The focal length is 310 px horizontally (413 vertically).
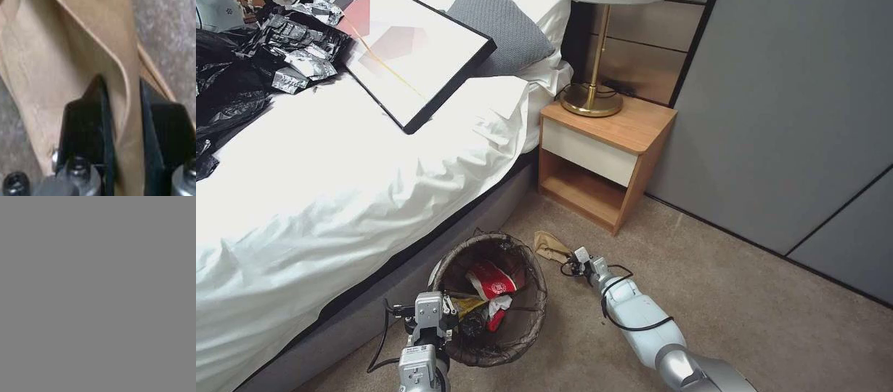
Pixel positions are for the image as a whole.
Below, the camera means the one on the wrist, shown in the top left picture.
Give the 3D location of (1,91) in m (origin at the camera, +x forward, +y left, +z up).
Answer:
(0.200, 0.063, 0.003)

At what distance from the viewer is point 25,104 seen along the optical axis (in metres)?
0.17

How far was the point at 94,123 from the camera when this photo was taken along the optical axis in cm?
10.7

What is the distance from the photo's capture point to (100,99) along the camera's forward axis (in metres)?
0.12

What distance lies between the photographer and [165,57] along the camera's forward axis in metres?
0.23

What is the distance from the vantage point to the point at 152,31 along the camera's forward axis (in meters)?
0.23

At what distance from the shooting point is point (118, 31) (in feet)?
0.39

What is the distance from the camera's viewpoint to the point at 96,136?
0.335 feet

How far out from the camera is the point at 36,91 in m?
0.17

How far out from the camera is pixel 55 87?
162 mm
